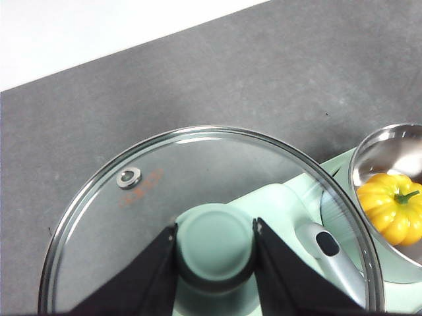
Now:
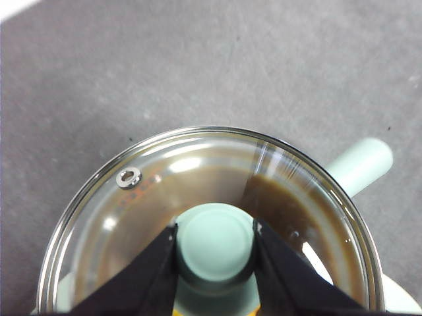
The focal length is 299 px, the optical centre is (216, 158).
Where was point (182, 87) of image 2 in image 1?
[372, 91]
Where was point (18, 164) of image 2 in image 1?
[252, 106]
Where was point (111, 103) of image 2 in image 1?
[318, 86]
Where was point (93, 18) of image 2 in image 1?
[314, 23]
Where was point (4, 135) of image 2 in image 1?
[246, 85]
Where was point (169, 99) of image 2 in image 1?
[360, 96]
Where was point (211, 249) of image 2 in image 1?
moved
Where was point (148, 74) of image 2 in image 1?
[348, 74]
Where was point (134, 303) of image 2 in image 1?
on the gripper
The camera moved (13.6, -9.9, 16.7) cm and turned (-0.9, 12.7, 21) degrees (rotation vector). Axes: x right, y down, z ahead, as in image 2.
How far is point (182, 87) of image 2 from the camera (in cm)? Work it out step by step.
Same point in image 1: (372, 91)
Lens distortion: small
With the camera's turn undone = (372, 91) rotated by (0.9, -12.7, -21) degrees = (265, 55)
Parallax in x = 265 - 182 = 83 px
Pixels from centre = 265 - 216 = 49 px
Depth = (focal length * move right - pixels from centre * move ahead) / parallax = (299 * 13.6 - 49 * 16.7) / 83 = (4066.4 - 818.3) / 83 = 3248.1 / 83 = 39.1 cm
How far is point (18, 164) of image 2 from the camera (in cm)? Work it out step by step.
Same point in image 1: (252, 106)
Lens distortion: small
With the camera's turn undone = (252, 106) rotated by (0.9, -12.7, -21) degrees = (165, 104)
Parallax in x = 165 - 18 = 147 px
Pixels from centre = 165 - 216 = -51 px
Depth = (focal length * move right - pixels from centre * move ahead) / parallax = (299 * 13.6 - (-51) * 16.7) / 147 = (4066.4 - (-851.7)) / 147 = 4918.1 / 147 = 33.5 cm
